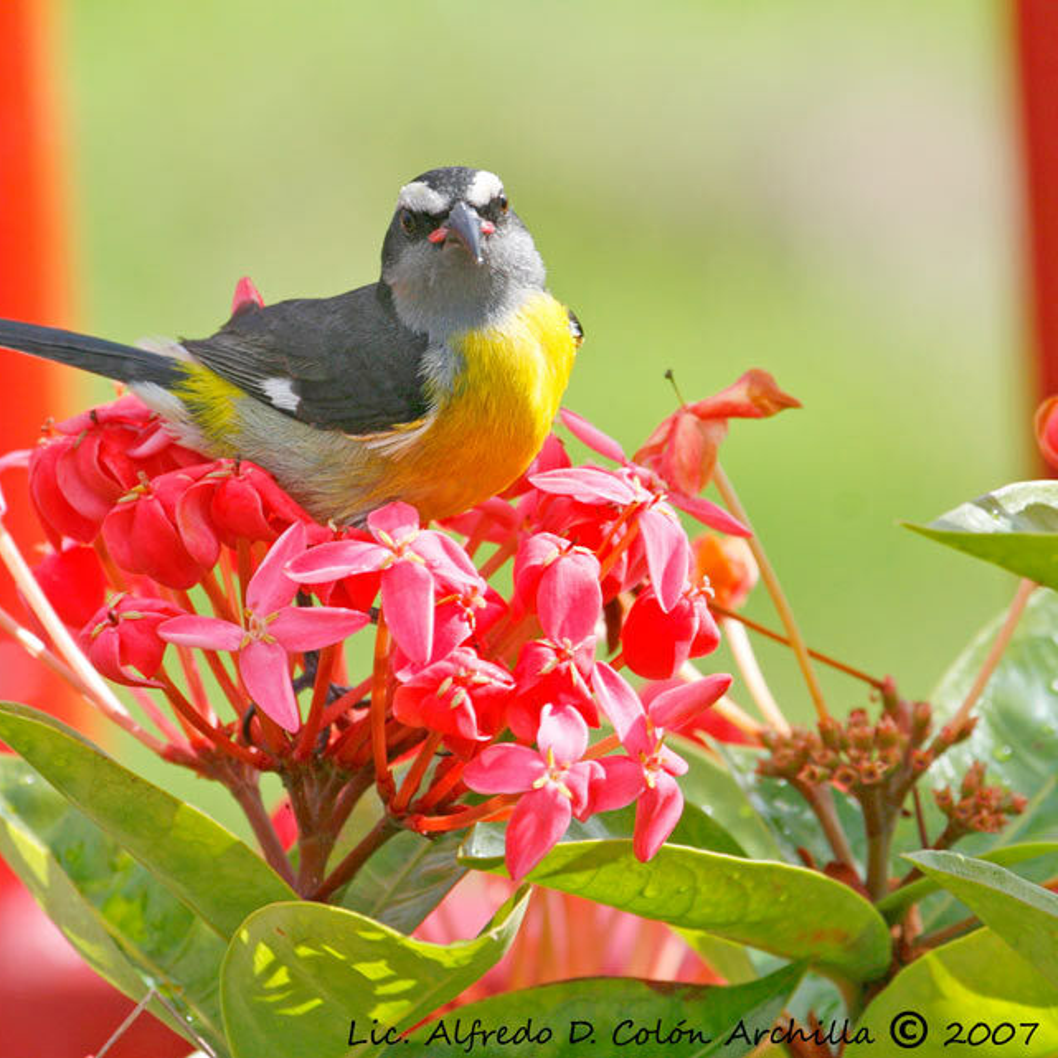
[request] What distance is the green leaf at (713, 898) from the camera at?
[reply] About 14.8 in
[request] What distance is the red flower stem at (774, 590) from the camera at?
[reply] About 16.9 in
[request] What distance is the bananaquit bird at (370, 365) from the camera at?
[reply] About 18.7 in
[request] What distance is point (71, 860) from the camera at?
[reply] About 16.4 in
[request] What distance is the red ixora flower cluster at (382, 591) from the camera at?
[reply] About 14.8 in
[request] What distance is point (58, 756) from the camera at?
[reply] About 14.6 in
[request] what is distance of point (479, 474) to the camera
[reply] About 17.7 in
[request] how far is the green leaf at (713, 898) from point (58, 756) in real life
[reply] About 3.5 in
